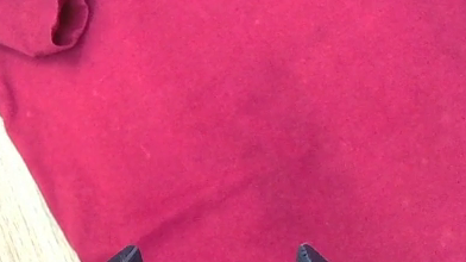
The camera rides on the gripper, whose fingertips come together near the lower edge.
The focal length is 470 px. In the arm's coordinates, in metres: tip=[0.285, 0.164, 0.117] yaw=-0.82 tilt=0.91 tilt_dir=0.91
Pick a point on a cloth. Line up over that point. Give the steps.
Cloth: at (225, 88)
Where the gripper would land: (261, 237)
Offset right in the picture ≈ -0.018 m
Offset up in the picture ≈ 0.080 m
Picture right, in the arm's axes = (cos(yaw), sin(yaw)) = (cos(-0.82), sin(-0.82)) = (0.682, -0.731)
Picture up, in the arm's axes = (-sin(yaw), cos(yaw)) = (0.731, 0.682)
Move = offset right * picture right + offset up * picture up = -0.018 * (0.682, -0.731) + 0.080 * (0.731, 0.682) = (0.046, 0.068) m
Goal = tip + move = (0.285, 0.164) + (0.046, 0.068) = (0.331, 0.232) m
Length of the move = sqrt(0.046^2 + 0.068^2) = 0.082 m
Lined up before the move (within 0.02 m)? 0.082 >= 0.02, so no
